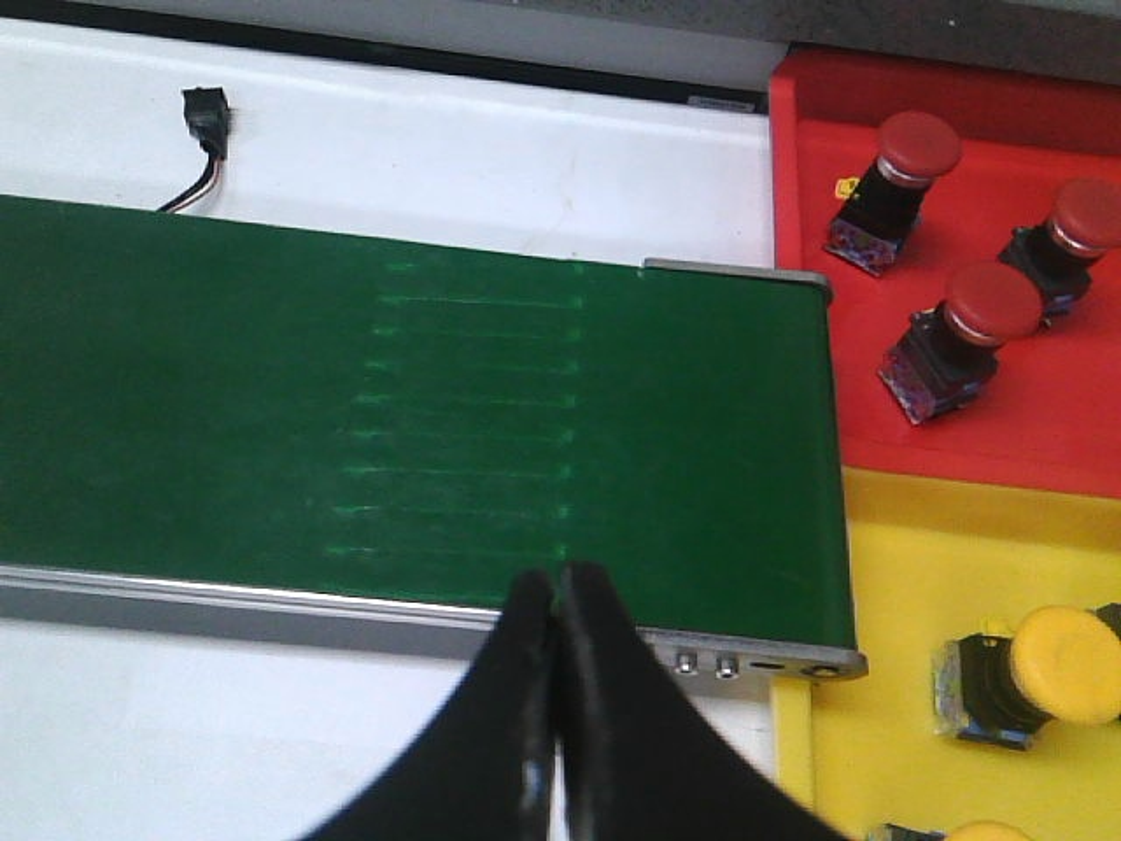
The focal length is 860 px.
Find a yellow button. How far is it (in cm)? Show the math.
Pixel: (1064, 649)
Opposite edges: (1065, 607), (1065, 720)
Apparent size = 720 - 607 = 113 px
Actual size ~ 3.7 cm
Distance = focal length * actual size / apparent size = 860 * 3.7 / 113 = 28.2 cm
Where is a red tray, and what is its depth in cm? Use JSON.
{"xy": [1041, 428], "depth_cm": 40.6}
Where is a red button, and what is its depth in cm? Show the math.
Pixel: (920, 144)
Opposite edges: (880, 144), (960, 144)
Apparent size = 960 - 880 = 80 px
Actual size ~ 3.5 cm
Distance = focal length * actual size / apparent size = 860 * 3.5 / 80 = 37.6 cm
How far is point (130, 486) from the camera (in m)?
0.29
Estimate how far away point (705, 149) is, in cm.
48.5
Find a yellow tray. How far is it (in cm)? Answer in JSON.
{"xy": [955, 559], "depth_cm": 37.2}
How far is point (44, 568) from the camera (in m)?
0.28
